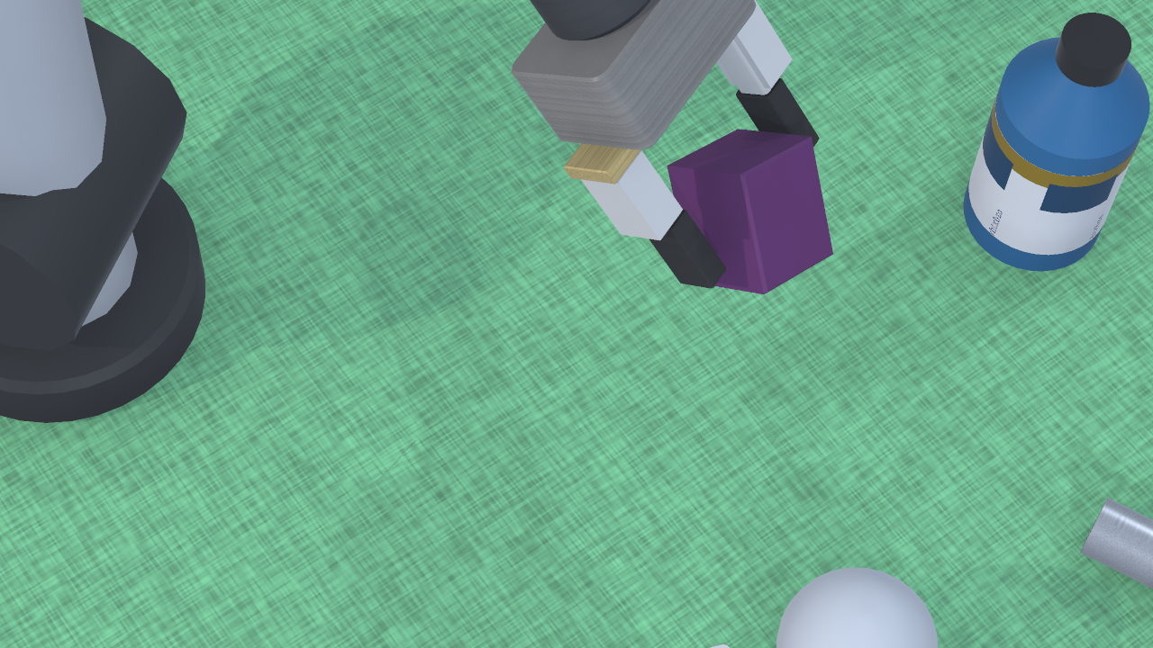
How much distance separates the camera from the bottle seen at 1057,146? Answer in a sentence.
The estimated depth of the bottle seen at 1057,146 from the camera is 102.3 centimetres.

So how far is the block seen at 756,206 from the bottle seen at 1057,146? Answer in a sentence.
The segment joining the block seen at 756,206 and the bottle seen at 1057,146 has a length of 27.3 centimetres.

The spot at 319,550 is how far from the camera? Answer in a sentence.
From the viewpoint of this photo, the spot at 319,550 is 102.4 centimetres away.

How far is the block seen at 756,206 from where the picture was taken? Answer in a sentence.
The block seen at 756,206 is at a depth of 79.7 centimetres.

The spot at 1040,255 and the spot at 47,152: which is further from the camera? Answer in a sentence.
Of the spot at 1040,255 and the spot at 47,152, the more remote from the camera is the spot at 1040,255.

How far does the spot at 47,152 sit from the spot at 6,266? Answer in a sentence.
A straight line from the spot at 6,266 to the spot at 47,152 would be 5.3 centimetres long.

Is the spot at 1046,0 at less than 79 centimetres from the camera? Write 1 for yes and 0 for no.
0

